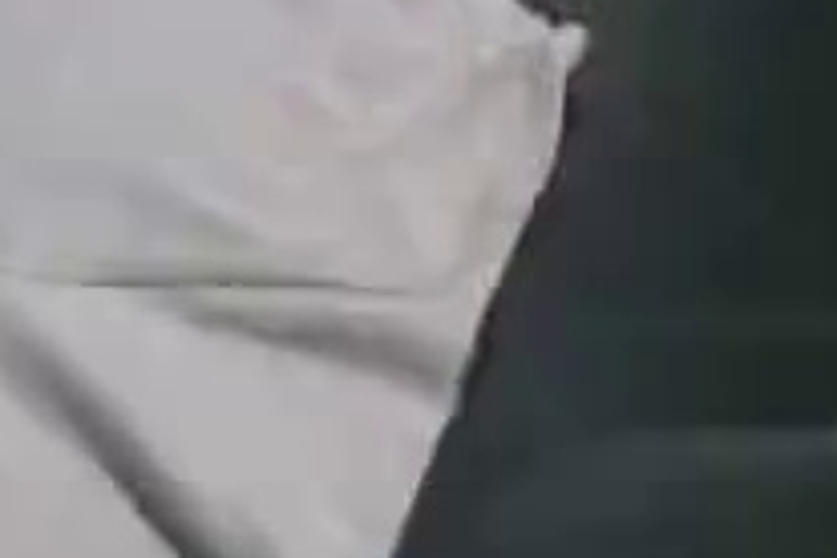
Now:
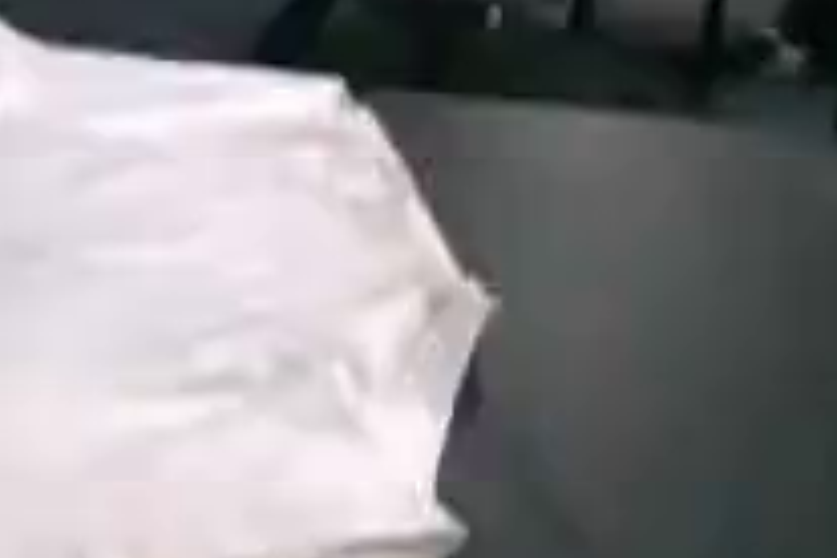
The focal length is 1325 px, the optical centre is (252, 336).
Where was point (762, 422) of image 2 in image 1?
[726, 1]
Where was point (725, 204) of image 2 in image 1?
out of view
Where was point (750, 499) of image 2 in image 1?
[722, 50]
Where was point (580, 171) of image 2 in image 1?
out of view
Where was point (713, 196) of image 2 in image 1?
out of view
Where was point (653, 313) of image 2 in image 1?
out of view
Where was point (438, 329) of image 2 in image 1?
out of view
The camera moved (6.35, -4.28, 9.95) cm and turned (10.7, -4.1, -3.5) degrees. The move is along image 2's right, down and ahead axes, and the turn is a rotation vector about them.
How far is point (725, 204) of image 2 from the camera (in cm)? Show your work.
In image 1: out of view, so can't triangulate
Depth ≈ 49.4 cm
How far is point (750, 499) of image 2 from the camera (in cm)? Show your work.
In image 1: (722, 50)
Lens distortion: small
With the camera's turn undone = (722, 50) rotated by (-10.7, 4.1, 3.5) degrees = (830, 329)
Disparity in y = 329 - 499 = -170 px
Pixels from centre = 329 - 336 = -7 px
Depth = (focal length × move down - pixels from centre × move ahead) / disparity = (1325 × (-4.28) - (-7) × 9.95) / (-170) = (-5671 - (-69.65)) / (-170) = -5601.35 / (-170) = 32.9 cm
